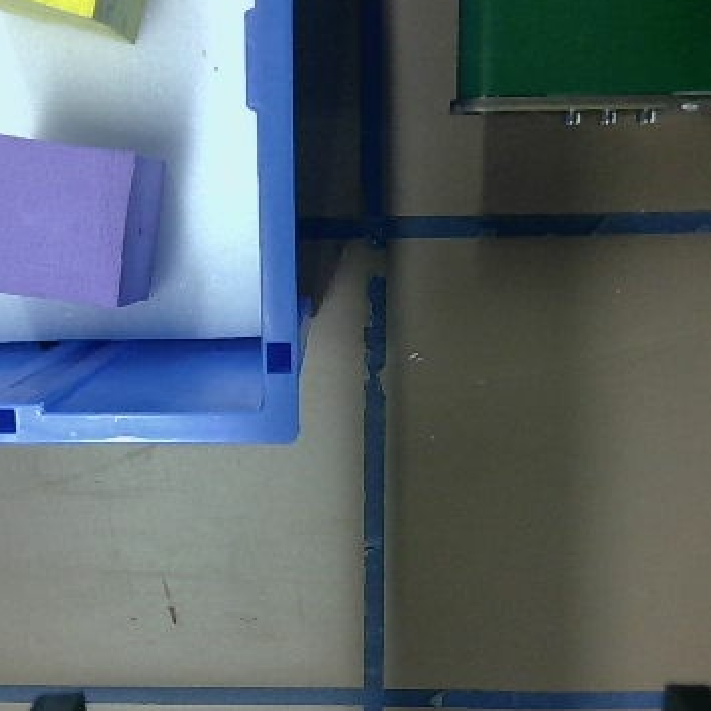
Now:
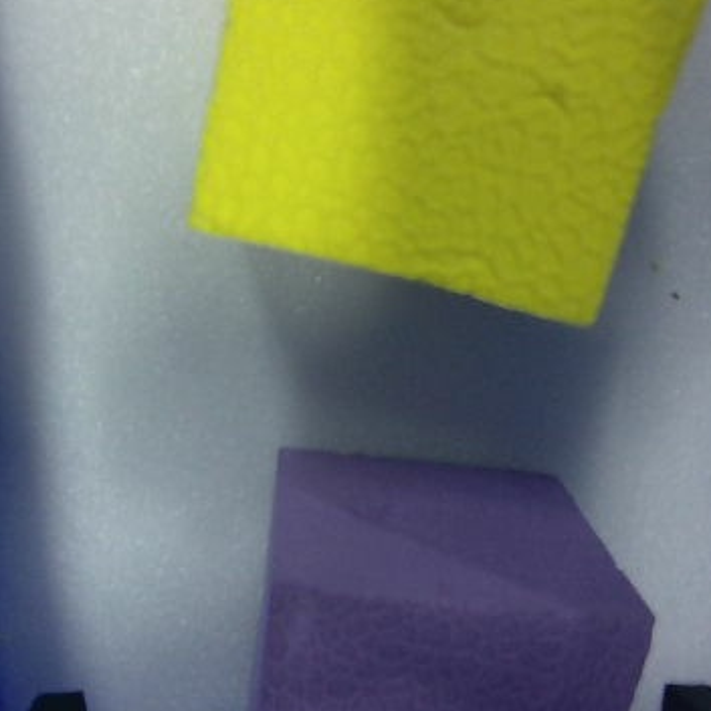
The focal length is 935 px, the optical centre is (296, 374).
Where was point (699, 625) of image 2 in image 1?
[245, 247]
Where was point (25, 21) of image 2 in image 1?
out of view
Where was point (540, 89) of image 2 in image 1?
out of view
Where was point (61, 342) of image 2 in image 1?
out of view
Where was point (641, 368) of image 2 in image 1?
[203, 105]
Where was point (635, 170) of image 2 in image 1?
out of view
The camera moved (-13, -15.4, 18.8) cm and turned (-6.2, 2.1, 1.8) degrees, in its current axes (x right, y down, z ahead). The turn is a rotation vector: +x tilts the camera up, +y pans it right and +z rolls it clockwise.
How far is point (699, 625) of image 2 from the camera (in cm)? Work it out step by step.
Same point in image 1: (245, 247)
Lens distortion: small
Corrected for the turn = (245, 247) rotated by (6.2, -2.1, -1.8) degrees = (203, 144)
Shift in x = 203 - 699 = -496 px
Pixels from centre = 203 - 296 = -93 px
Depth = (focal length * move right - pixels from centre * move ahead) / shift = (935 * (-13) - (-93) * 18.8) / (-496) = (-12155 - (-1748.4)) / (-496) = -10406.6 / (-496) = 21.0 cm
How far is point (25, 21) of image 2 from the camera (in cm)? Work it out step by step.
Same point in image 1: out of view, so can't triangulate
Depth by eye ≈ 17.6 cm
